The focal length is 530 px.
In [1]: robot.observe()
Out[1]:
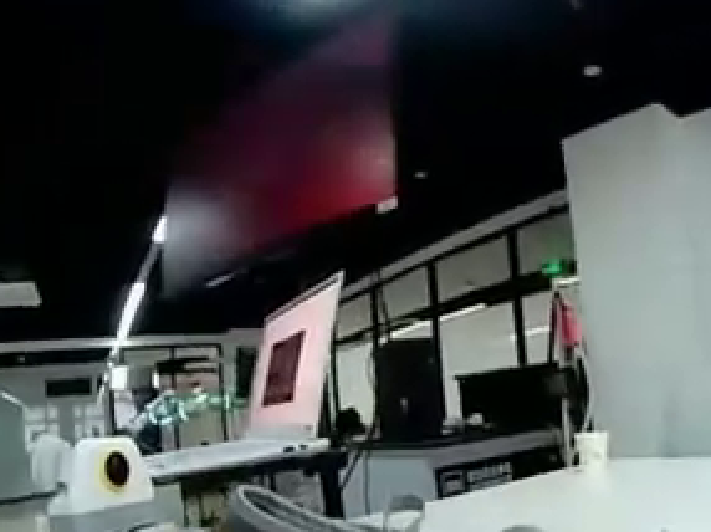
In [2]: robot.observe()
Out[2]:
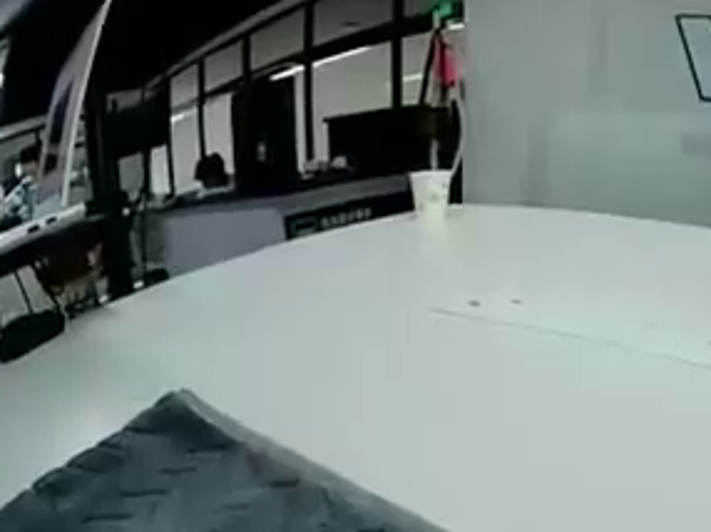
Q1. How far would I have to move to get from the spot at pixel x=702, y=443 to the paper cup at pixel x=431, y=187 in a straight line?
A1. 2.4 ft.

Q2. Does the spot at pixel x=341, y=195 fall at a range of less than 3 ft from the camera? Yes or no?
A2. No.

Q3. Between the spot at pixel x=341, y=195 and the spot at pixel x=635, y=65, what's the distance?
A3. 4.9 ft.

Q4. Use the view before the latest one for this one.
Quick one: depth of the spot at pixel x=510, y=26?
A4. 8.0 ft.

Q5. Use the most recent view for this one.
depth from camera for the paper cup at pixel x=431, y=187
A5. 2.9 ft.

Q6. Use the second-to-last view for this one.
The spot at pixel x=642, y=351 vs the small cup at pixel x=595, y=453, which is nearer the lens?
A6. The small cup at pixel x=595, y=453.

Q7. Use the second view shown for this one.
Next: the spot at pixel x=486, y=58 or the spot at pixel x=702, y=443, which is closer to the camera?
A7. The spot at pixel x=702, y=443.

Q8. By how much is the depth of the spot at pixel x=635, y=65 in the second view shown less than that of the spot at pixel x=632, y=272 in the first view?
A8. 1.3 ft.

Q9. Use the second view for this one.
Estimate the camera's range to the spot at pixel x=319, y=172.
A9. 9.5 ft.

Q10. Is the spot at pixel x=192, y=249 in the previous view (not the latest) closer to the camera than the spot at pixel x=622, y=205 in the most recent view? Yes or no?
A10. Yes.

